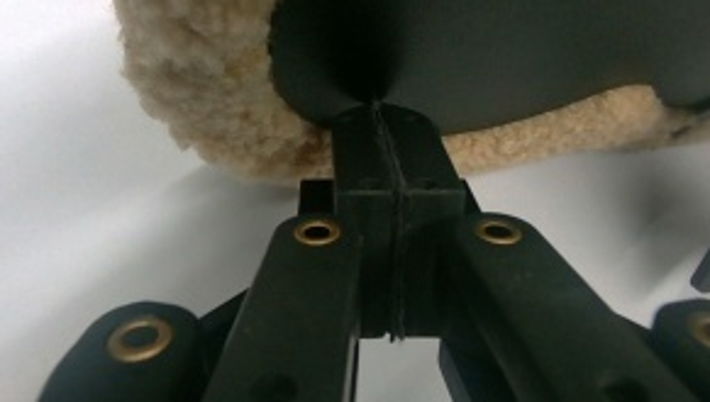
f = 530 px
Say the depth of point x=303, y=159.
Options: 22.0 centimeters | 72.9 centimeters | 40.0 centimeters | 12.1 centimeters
12.1 centimeters
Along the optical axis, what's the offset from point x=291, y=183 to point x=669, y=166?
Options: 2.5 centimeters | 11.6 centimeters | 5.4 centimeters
5.4 centimeters
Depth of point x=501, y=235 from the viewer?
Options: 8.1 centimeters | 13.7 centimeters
8.1 centimeters
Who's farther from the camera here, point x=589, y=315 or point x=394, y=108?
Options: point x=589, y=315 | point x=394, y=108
point x=394, y=108
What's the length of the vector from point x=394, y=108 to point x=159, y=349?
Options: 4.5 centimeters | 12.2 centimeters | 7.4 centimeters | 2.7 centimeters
7.4 centimeters
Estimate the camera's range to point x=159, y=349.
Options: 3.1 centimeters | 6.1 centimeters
6.1 centimeters
